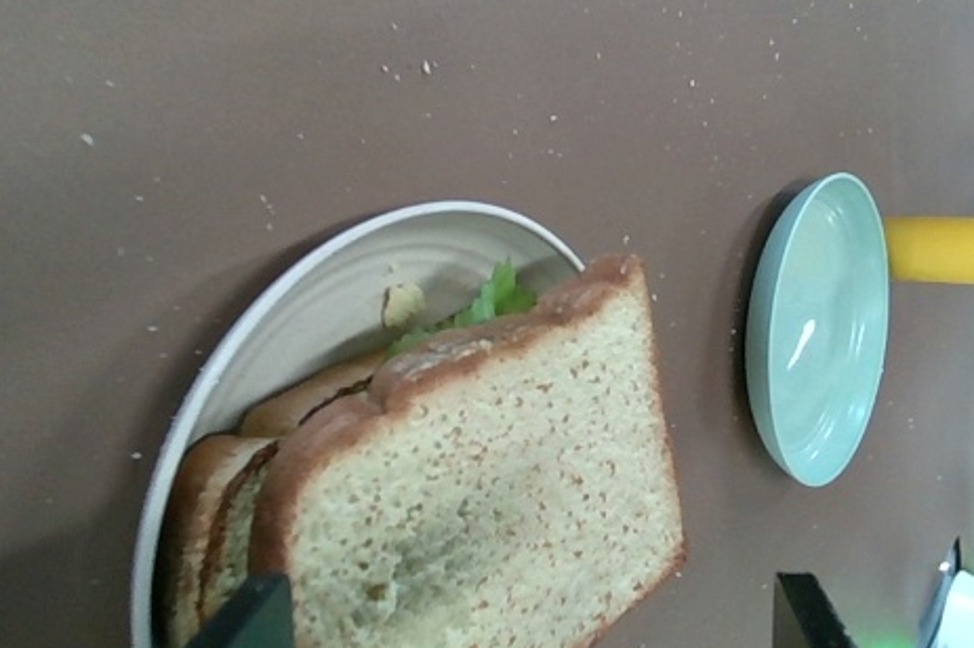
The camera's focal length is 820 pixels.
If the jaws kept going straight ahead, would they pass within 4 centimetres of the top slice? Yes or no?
Yes
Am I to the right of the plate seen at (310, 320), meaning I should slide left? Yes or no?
Yes
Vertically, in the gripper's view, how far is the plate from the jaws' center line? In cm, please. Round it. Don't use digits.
Four centimetres up
